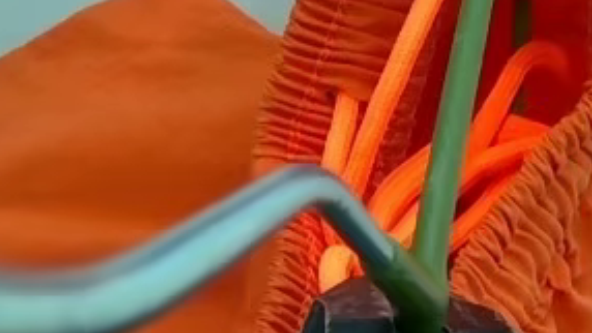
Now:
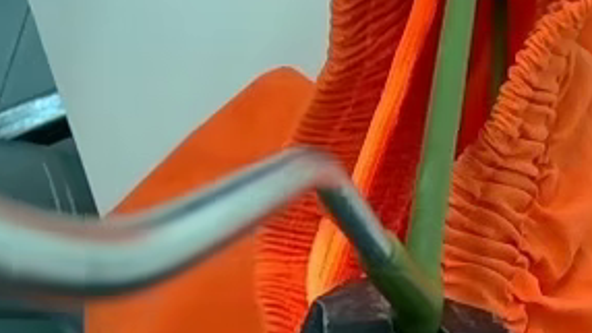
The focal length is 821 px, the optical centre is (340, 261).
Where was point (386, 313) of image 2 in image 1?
on the gripper
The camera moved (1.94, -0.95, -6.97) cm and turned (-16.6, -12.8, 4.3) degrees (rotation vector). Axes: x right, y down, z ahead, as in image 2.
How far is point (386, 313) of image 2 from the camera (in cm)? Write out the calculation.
Match in image 1: it moves with the camera, so can't triangulate
Depth by eye ≈ 8.0 cm
